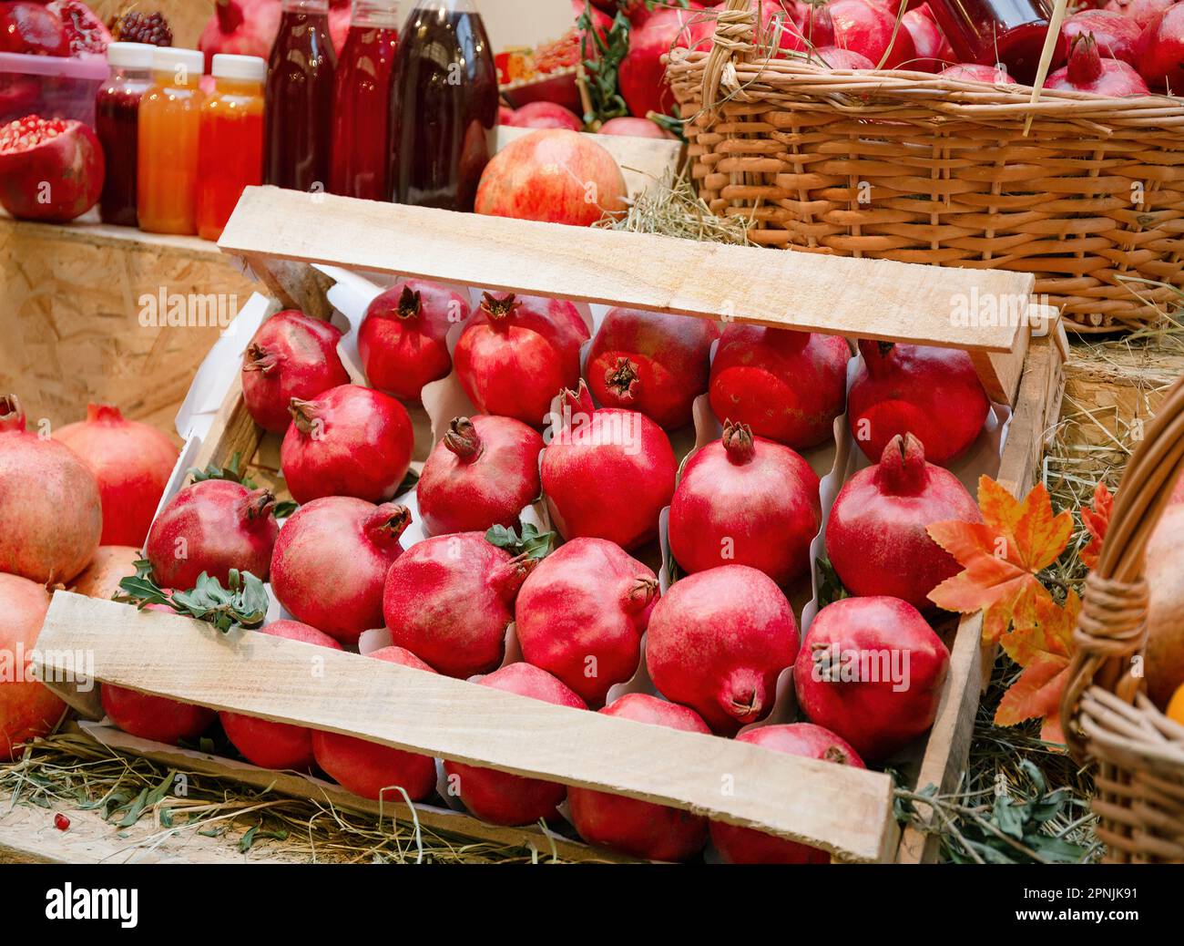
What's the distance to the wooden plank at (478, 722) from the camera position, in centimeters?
99.1 cm
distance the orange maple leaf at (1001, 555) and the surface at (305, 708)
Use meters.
0.420 m
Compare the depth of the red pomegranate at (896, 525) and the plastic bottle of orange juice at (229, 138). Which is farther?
the plastic bottle of orange juice
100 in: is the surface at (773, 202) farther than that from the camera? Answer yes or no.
no
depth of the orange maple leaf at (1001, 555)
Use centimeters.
99.8 cm
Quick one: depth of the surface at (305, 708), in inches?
40.5 in
